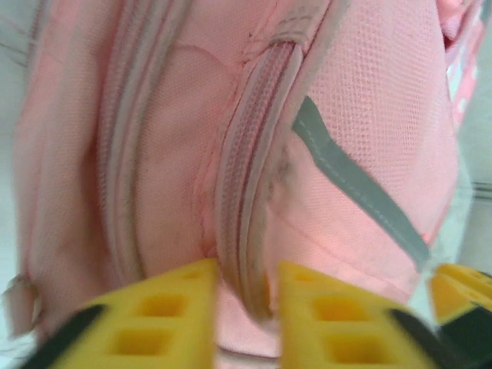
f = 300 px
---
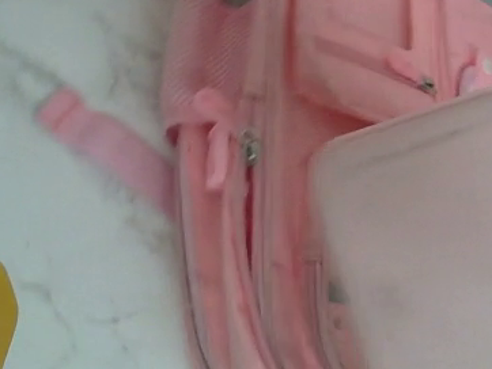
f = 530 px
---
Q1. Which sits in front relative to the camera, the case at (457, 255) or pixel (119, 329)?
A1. the case at (457, 255)

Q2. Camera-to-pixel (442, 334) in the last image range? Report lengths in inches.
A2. 8.4 inches

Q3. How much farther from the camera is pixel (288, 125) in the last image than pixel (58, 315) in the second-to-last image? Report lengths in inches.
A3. 6.8 inches

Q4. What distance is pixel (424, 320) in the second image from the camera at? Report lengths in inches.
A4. 8.6 inches

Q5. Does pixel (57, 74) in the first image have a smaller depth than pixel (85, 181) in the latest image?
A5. yes

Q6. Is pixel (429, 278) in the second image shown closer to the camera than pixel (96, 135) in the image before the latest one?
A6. no

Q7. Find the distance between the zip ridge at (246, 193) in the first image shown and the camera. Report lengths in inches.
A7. 3.4 inches

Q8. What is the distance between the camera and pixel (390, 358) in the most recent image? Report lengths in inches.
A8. 7.9 inches

